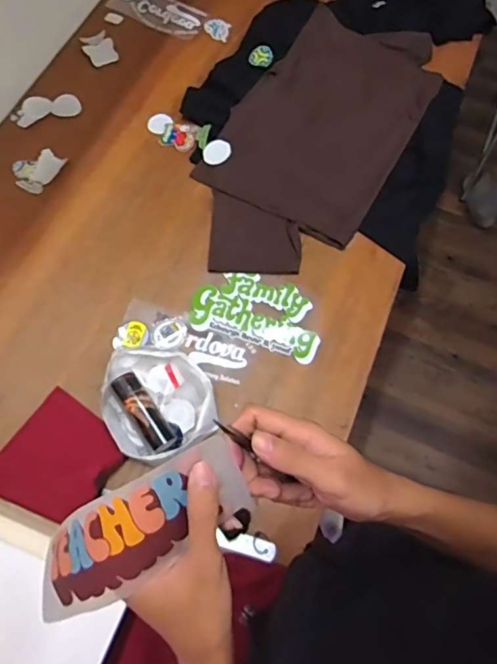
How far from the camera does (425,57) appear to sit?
45.10 inches

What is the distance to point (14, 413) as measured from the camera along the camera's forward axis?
0.86 m

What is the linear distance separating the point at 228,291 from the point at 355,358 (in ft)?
0.86

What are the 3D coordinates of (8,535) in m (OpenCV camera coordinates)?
(-0.291, 0.246, 0.627)

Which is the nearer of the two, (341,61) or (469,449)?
(341,61)

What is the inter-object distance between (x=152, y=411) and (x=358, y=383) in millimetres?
356

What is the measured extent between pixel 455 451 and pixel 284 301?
101.5 centimetres

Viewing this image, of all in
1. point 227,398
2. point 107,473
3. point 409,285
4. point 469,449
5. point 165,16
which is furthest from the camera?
point 469,449

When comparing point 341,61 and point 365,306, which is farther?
point 341,61

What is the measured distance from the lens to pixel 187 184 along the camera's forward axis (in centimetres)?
103.3

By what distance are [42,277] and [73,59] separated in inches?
22.21

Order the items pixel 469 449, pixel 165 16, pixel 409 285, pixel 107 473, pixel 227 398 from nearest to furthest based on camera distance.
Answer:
pixel 107 473, pixel 227 398, pixel 409 285, pixel 165 16, pixel 469 449

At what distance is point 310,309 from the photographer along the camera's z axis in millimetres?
914

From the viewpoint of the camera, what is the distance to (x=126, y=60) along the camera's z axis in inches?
45.73

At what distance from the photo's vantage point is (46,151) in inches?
41.47

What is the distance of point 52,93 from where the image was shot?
1.12 metres

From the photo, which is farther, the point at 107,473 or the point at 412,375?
the point at 412,375

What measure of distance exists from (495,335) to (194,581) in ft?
5.70

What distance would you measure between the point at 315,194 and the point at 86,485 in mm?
667

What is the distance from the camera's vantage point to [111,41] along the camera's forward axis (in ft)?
3.86

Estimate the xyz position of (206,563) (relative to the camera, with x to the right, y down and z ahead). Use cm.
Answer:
(-2.6, 14.4, 32.2)

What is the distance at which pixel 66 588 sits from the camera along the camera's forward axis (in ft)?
1.09

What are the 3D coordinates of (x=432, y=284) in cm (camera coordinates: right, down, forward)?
(66.8, -17.1, 182.1)
